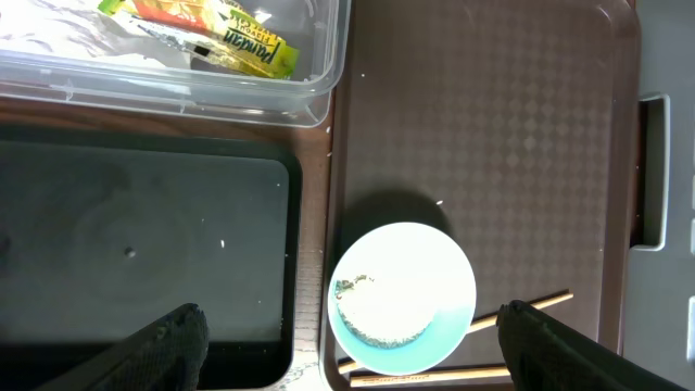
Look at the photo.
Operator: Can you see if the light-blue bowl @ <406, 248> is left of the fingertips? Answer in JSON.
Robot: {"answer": false}
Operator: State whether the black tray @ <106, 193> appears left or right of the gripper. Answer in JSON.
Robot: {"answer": "left"}
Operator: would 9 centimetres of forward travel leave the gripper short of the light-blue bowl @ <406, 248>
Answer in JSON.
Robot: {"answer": true}
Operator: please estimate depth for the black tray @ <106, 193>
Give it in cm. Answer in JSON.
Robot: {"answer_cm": 28.1}
